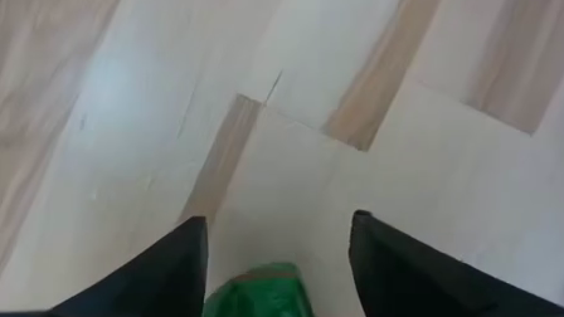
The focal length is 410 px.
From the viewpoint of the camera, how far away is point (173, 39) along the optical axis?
12.1 centimetres

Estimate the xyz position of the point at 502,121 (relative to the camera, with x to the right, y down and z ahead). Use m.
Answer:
(0.066, -0.011, 0.130)

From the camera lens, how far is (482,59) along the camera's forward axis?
0.13 m

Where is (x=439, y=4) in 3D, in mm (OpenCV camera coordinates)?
(47, -46, 127)

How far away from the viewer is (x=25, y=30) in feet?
0.38

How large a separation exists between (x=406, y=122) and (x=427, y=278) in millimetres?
65

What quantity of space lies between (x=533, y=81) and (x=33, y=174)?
0.15 metres

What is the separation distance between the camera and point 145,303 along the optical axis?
0.06 meters

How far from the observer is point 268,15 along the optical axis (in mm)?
123

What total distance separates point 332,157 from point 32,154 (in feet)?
0.30

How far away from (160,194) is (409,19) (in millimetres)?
92

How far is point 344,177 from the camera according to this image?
0.13 metres

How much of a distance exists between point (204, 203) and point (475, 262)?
0.09m

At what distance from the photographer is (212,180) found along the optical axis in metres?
0.12

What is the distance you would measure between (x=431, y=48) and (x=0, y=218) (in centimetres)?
14.3

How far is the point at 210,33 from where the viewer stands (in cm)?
12.2

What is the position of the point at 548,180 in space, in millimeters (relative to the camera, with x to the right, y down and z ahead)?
(80, 7, 132)

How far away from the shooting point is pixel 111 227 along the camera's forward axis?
0.12 meters
